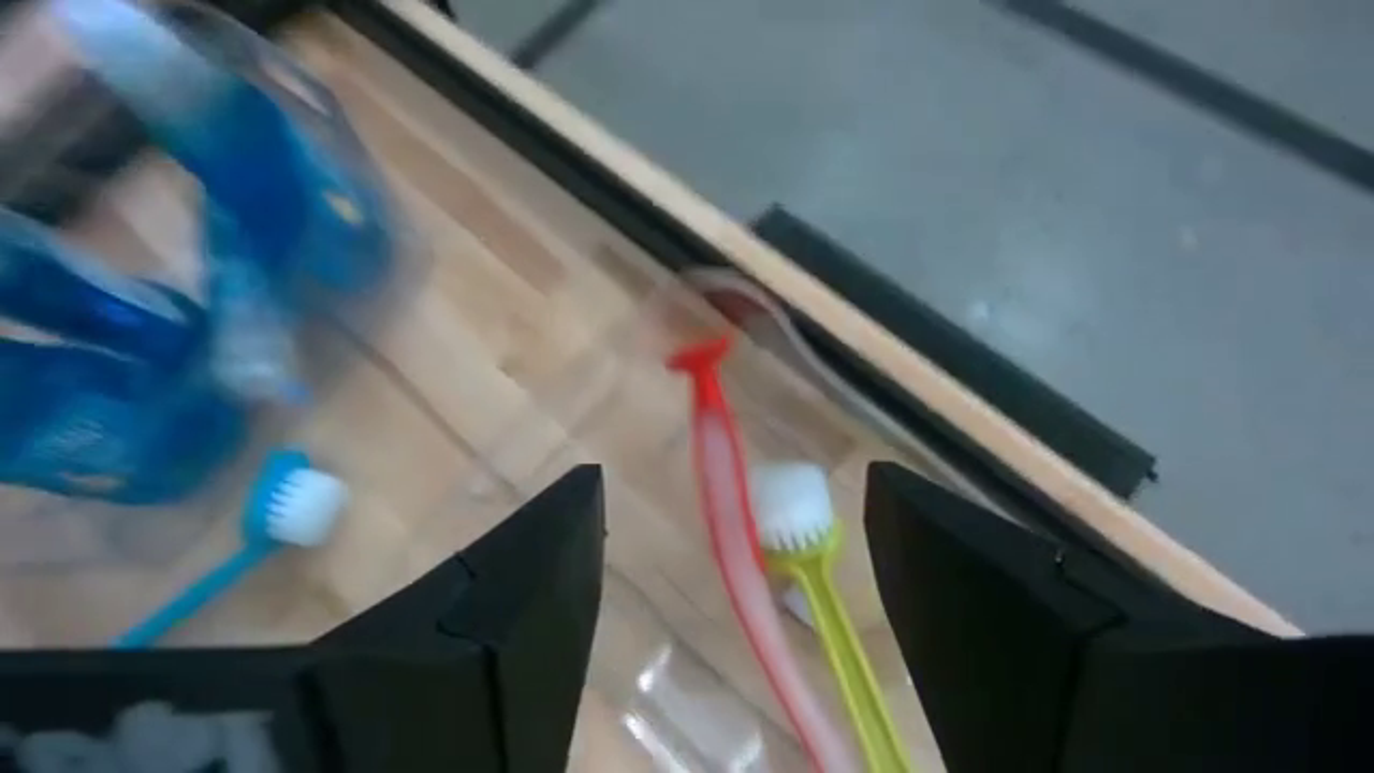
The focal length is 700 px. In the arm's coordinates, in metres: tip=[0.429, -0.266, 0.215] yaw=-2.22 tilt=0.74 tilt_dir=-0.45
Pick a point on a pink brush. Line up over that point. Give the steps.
Pink brush: at (724, 527)
Spot straight below the gripper: (792, 587)
Error right in the picture ≈ -0.024 m
Error up in the picture ≈ 0.020 m
Picture right, in the arm's axes = (cos(yaw), sin(yaw)) = (cos(-2.22), sin(-2.22)) = (-0.605, -0.797)
Picture up, in the arm's axes = (-sin(yaw), cos(yaw)) = (0.797, -0.605)
Move = error right * picture right + error up * picture up = -0.024 * (-0.605, -0.797) + 0.020 * (0.797, -0.605) = (0.030, 0.007) m
Target = tip + move = (0.429, -0.266) + (0.030, 0.007) = (0.459, -0.259) m
Distance to move = sqrt(0.030^2 + 0.007^2) = 0.031 m
Already lined up (within 0.02 m)? 0.031 >= 0.02, so no
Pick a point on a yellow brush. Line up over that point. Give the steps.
Yellow brush: at (827, 585)
Spot straight below the gripper: (792, 587)
Error right in the picture ≈ 0.014 m
Error up in the picture ≈ 0.000 m
Picture right, in the arm's axes = (cos(yaw), sin(yaw)) = (cos(-2.22), sin(-2.22)) = (-0.605, -0.797)
Picture up, in the arm's axes = (-sin(yaw), cos(yaw)) = (0.797, -0.605)
Move = error right * picture right + error up * picture up = 0.014 * (-0.605, -0.797) + 0.000 * (0.797, -0.605) = (-0.008, -0.011) m
Target = tip + move = (0.429, -0.266) + (-0.008, -0.011) = (0.421, -0.277) m
Distance to move = sqrt((-0.008)^2 + (-0.011)^2) = 0.014 m
Already lined up (within 0.02 m)? 0.014 < 0.02, so yes
